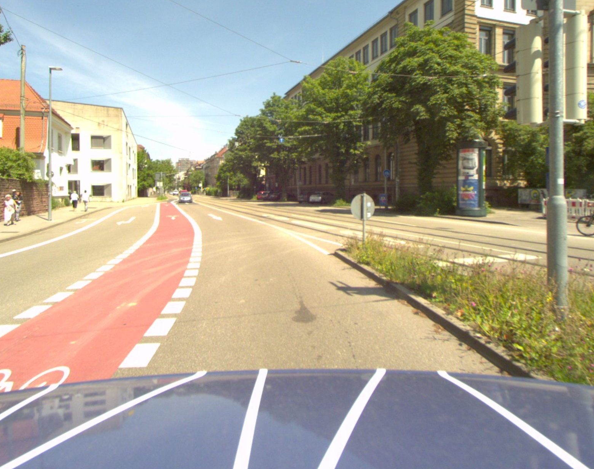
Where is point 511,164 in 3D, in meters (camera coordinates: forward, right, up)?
(27.27, 15.87, 5.38)

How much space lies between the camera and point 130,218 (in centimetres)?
2109

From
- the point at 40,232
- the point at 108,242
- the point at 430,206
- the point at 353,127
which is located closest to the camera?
the point at 108,242

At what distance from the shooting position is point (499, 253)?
31.3 ft

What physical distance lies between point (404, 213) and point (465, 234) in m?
11.1

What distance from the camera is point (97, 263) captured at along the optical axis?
846 cm

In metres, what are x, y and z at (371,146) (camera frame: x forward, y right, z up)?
(39.44, 8.27, 9.96)

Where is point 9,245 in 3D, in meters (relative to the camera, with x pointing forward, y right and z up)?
(11.52, -10.19, -0.43)

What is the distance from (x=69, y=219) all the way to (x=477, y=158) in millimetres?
24569

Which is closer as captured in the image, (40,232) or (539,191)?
(40,232)

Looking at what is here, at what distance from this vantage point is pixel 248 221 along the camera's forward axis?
1840 cm

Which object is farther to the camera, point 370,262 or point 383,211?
point 383,211

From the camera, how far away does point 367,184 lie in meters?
40.7

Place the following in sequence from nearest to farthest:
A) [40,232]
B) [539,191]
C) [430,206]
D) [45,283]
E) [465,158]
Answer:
[45,283]
[40,232]
[465,158]
[430,206]
[539,191]

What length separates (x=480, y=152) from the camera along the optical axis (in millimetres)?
20681

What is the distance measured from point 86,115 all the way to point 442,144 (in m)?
45.9

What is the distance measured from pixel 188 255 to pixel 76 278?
282cm

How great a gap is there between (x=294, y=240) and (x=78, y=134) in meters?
48.1

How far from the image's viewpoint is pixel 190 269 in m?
7.69

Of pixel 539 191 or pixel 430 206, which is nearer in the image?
pixel 430 206

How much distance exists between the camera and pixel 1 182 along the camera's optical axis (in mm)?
16910

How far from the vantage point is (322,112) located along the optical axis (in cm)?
3323

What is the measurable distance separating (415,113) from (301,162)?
28.7m
